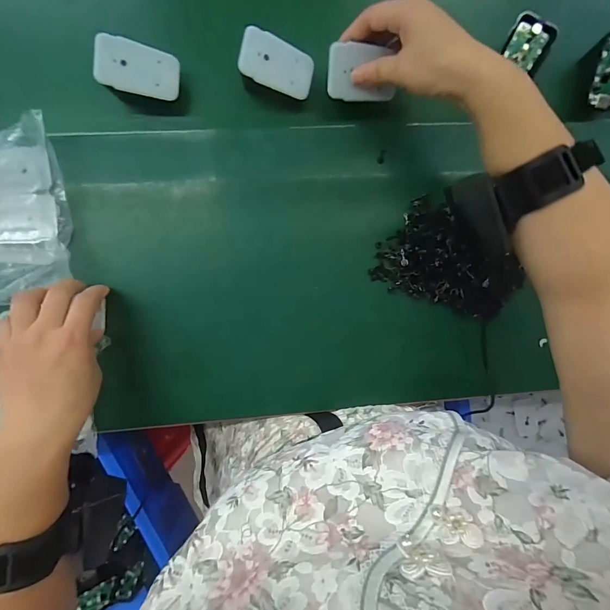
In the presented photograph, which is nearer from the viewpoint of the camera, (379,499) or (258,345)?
(379,499)

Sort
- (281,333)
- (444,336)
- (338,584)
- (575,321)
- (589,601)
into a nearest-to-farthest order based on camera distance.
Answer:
(589,601), (338,584), (575,321), (444,336), (281,333)

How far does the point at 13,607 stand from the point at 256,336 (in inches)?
12.06

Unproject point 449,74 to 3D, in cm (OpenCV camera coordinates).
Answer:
(11.3, -18.0, 26.1)

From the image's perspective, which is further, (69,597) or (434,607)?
(69,597)

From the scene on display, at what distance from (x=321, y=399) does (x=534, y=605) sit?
12.67 inches

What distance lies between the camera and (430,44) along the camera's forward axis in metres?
0.257

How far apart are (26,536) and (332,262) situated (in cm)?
39.6

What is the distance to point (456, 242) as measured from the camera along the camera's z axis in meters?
0.344

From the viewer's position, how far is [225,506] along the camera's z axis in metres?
0.218

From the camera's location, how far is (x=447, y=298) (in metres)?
0.359

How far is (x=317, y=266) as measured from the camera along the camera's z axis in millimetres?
463

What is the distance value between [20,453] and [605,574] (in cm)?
35.1

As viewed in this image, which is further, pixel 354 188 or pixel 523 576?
pixel 354 188

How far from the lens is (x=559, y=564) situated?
0.526 feet

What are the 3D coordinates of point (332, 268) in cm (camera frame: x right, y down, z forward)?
(3.8, -5.1, 46.4)

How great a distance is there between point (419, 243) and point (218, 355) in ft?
0.895

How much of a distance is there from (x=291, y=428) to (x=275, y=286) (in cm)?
18.9

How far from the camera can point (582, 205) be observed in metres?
0.240

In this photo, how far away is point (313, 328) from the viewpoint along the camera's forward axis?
1.538ft

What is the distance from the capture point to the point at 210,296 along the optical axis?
41.2 centimetres

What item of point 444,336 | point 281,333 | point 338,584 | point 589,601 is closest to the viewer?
point 589,601

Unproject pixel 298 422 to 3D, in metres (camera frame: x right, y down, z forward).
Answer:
(-0.007, 0.125, 0.355)
